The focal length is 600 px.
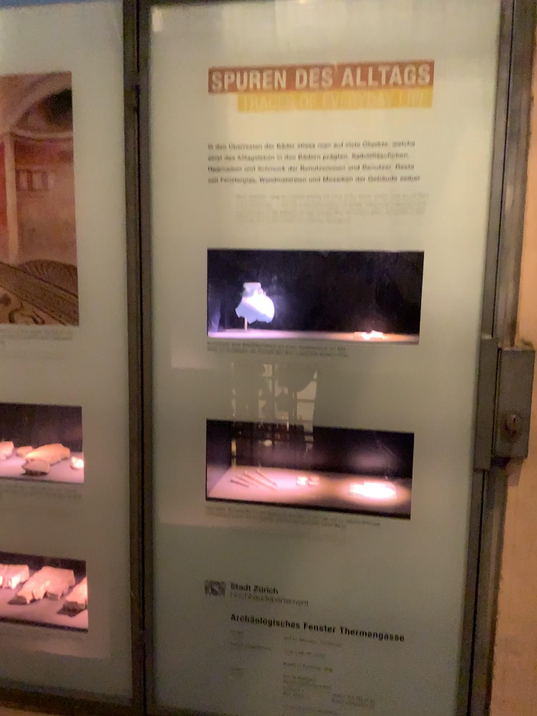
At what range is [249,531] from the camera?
42.4 inches

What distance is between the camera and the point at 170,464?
109 cm

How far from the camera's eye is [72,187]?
3.49 ft

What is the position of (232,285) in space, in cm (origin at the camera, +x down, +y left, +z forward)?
(-13, 7, 120)

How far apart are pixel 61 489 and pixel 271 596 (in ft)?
1.46

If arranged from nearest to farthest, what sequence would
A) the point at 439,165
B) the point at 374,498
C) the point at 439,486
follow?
the point at 439,165, the point at 439,486, the point at 374,498

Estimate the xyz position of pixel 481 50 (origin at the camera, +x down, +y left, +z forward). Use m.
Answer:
(-0.46, -0.33, 0.92)

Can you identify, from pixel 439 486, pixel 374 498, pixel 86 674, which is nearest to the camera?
pixel 439 486

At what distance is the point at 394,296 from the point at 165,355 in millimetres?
411

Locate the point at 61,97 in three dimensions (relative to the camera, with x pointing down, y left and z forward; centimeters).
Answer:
(-44, 36, 105)

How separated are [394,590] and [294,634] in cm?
20

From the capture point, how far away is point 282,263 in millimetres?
1009

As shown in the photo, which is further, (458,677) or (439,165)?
(458,677)

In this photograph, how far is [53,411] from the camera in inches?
52.7

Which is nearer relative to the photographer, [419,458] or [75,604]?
[419,458]

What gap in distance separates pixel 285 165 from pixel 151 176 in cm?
23

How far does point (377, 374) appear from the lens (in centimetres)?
100

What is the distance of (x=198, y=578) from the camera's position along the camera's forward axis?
111 cm

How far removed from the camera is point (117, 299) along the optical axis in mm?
1079

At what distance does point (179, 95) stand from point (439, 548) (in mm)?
883

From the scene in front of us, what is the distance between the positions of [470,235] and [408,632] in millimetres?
689

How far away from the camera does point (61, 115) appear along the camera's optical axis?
1.05 m

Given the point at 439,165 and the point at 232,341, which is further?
the point at 232,341
